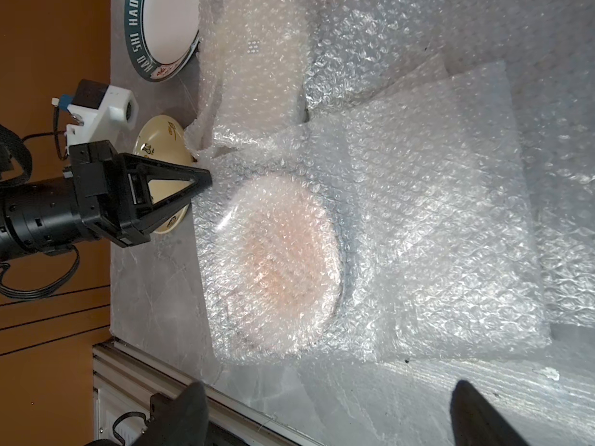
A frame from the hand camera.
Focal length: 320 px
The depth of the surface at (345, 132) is 11.8 inches.
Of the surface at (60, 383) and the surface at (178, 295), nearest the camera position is the surface at (178, 295).
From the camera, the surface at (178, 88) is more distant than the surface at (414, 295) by 8.4 inches.
